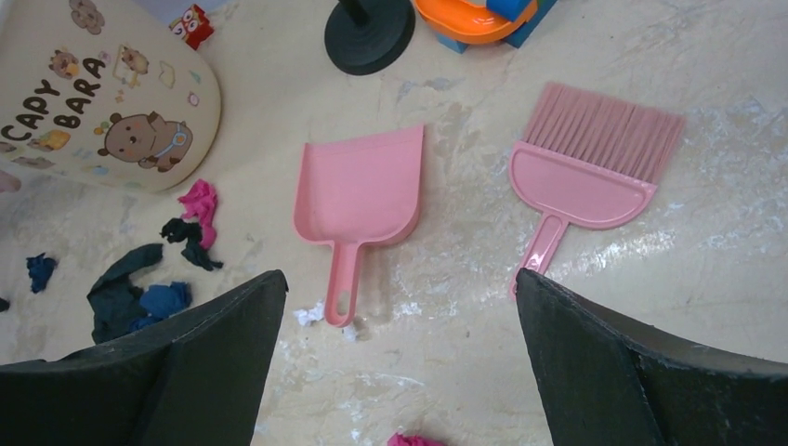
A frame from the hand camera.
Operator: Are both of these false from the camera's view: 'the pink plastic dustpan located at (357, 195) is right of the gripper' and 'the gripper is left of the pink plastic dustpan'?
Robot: yes
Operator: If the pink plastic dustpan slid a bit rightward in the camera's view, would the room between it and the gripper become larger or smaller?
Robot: smaller
